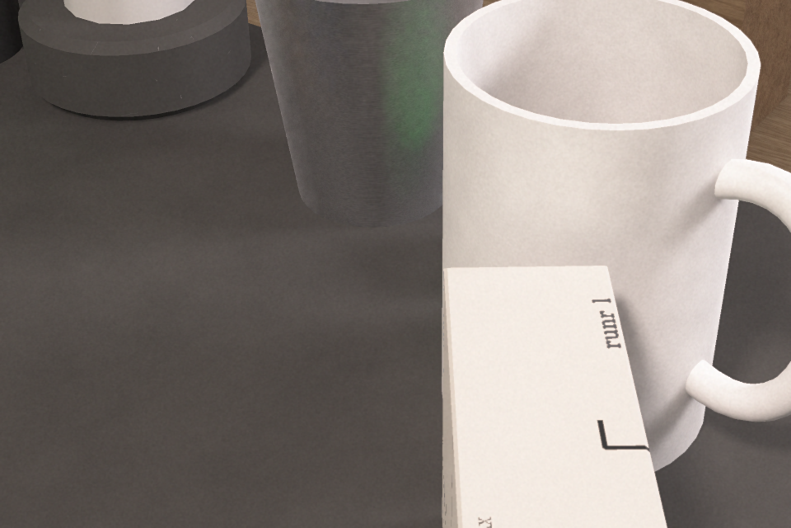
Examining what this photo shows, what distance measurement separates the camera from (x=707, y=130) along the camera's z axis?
303 mm

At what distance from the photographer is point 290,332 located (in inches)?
16.45

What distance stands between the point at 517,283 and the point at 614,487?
66mm

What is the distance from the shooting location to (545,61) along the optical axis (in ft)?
1.21

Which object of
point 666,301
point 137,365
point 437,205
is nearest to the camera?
point 666,301

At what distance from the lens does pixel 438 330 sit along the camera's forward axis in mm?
418

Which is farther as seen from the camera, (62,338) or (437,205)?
(437,205)

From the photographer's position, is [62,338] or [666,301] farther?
[62,338]

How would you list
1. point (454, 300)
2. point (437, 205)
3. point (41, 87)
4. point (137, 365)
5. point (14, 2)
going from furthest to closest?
point (14, 2) > point (41, 87) > point (437, 205) > point (137, 365) > point (454, 300)

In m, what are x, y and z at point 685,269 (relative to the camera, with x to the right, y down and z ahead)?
(0.072, 0.001, 0.326)

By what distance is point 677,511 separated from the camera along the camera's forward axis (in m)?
0.35

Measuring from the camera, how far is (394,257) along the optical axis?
45.1 centimetres

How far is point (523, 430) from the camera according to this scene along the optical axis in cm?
25.9

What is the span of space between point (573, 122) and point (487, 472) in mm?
90

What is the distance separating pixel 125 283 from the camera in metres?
0.44

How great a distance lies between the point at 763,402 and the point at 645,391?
30mm

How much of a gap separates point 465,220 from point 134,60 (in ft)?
0.74

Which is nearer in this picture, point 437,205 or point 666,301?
point 666,301

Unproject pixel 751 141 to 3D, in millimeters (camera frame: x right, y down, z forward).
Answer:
(622, -214, 2295)

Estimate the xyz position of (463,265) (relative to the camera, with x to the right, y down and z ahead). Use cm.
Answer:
(1.8, 0.0, 34.3)

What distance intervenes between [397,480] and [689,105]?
131 mm

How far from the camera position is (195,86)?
529 millimetres

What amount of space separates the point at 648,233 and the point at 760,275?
0.14 meters
